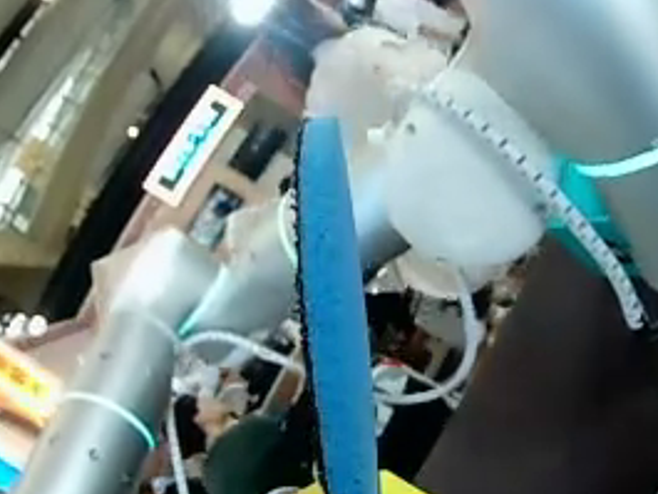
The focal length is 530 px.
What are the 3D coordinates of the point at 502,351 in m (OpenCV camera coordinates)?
(0.317, 0.189, 0.906)

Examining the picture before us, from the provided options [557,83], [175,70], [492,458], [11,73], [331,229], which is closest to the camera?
[331,229]

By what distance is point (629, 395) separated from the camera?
559 mm

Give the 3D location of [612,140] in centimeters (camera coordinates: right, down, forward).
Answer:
(11.1, -4.4, 18.2)

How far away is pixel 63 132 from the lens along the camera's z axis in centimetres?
626.5

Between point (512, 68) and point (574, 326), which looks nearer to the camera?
point (512, 68)

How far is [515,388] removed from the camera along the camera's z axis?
0.801 metres

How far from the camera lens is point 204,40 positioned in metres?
6.306

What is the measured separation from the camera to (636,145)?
175 mm

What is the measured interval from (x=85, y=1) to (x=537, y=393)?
695.4cm

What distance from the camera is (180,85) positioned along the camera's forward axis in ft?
21.632

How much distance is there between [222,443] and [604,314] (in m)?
1.573

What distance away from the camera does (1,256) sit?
6029 mm

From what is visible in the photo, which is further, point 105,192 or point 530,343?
point 105,192

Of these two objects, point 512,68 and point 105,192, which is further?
point 105,192

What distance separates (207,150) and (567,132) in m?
6.895

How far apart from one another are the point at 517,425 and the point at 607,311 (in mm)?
224

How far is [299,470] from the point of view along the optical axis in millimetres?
1621

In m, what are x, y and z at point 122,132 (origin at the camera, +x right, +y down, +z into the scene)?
(-2.828, -1.587, 6.679)

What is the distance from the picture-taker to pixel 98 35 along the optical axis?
242.87 inches

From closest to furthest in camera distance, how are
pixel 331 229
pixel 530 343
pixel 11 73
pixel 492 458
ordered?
1. pixel 331 229
2. pixel 492 458
3. pixel 530 343
4. pixel 11 73

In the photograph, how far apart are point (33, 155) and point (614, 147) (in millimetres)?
7366

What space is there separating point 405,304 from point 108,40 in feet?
19.046
